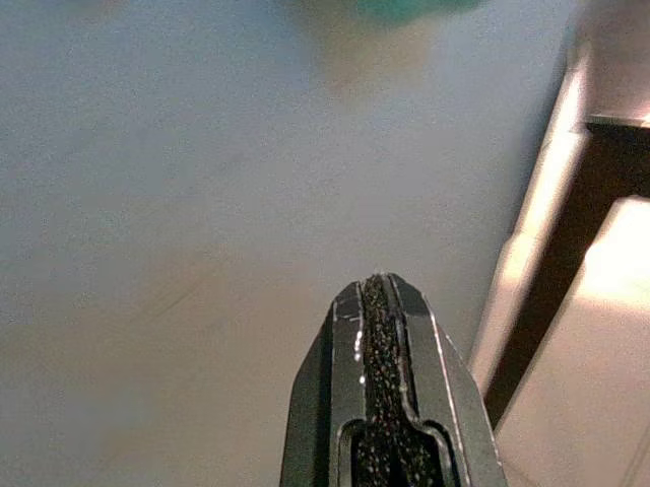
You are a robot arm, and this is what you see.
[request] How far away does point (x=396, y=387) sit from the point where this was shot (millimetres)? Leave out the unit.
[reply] 69
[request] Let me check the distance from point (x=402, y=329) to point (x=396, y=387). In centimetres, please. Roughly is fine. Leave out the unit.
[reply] 1
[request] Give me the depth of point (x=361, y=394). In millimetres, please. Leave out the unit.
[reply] 70
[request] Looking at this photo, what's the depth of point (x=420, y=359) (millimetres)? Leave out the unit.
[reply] 72
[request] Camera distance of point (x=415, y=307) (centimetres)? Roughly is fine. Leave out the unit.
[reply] 8
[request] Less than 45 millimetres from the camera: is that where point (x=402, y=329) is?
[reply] No
